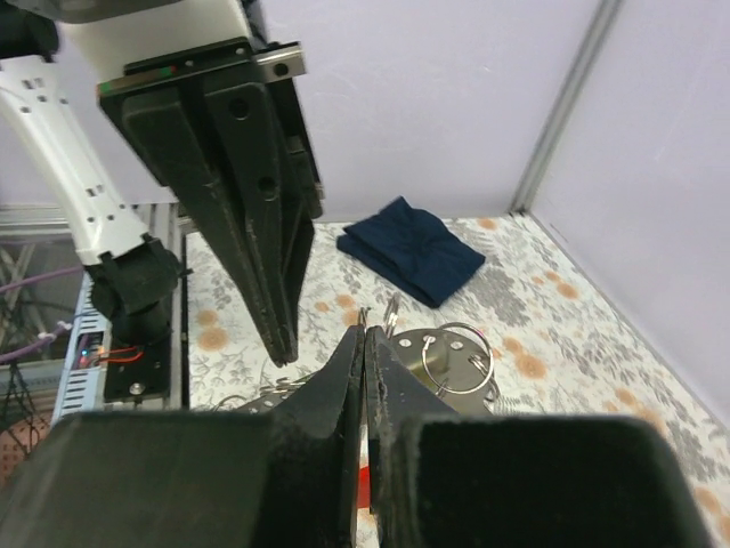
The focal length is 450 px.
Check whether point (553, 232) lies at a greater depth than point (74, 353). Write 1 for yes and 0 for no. 1
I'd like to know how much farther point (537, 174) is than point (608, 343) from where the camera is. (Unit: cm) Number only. 24.6
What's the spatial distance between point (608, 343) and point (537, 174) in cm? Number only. 41.3
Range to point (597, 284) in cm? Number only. 82.8
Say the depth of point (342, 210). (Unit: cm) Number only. 91.0
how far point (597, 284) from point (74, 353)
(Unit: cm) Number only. 84.1
